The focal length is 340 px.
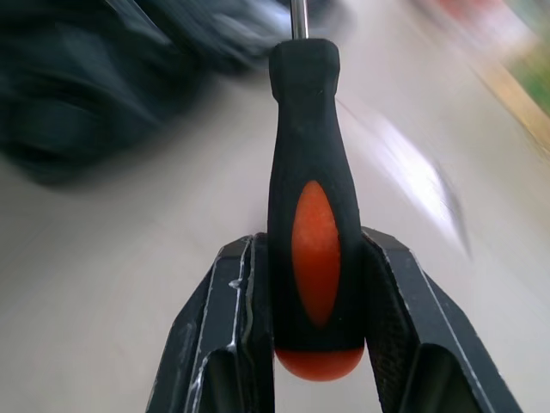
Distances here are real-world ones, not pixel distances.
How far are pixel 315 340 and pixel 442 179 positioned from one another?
0.269m

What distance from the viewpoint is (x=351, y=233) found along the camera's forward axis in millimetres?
79

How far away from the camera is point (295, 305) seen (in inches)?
3.00

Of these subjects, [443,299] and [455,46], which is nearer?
[443,299]

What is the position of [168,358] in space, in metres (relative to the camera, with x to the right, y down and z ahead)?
(-0.017, 0.026, 0.057)

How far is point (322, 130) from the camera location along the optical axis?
0.086 metres

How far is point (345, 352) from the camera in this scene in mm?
76

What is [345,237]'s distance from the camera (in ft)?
0.256

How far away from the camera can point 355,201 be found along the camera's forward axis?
82 millimetres

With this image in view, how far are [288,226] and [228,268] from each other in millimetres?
18

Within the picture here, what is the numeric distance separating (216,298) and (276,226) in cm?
2.4

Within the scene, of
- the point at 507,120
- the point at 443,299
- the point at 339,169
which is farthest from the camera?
the point at 507,120

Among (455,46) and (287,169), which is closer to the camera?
(287,169)

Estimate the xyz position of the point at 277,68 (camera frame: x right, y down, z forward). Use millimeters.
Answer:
(2, -39, 94)

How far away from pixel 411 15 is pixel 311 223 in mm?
398

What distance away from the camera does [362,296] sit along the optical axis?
0.255 feet

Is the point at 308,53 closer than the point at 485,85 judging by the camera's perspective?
Yes

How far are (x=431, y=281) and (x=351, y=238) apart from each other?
2.0 centimetres

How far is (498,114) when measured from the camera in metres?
0.371

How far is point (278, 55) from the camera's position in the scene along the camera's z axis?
0.094 meters

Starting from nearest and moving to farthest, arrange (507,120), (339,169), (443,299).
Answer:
1. (443,299)
2. (339,169)
3. (507,120)

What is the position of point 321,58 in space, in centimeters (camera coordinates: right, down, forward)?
(1.4, -4.1, 9.1)
